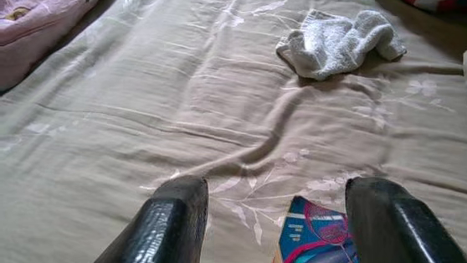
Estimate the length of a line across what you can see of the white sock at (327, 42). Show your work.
Real size ~ 18.1 cm
Edge pixels: (279, 56), (391, 24)
Apparent size = sqrt((391 - 279)**2 + (56 - 24)**2) = 116 px
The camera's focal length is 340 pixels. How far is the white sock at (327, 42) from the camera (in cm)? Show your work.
Depth = focal length * real size / apparent size = 340 * 18.1 / 116 = 53.1 cm
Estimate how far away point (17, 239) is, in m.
0.354
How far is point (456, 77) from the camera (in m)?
0.499
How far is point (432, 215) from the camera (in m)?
0.072
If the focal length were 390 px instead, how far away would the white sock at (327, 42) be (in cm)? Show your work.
Depth = focal length * real size / apparent size = 390 * 18.1 / 116 = 60.9 cm
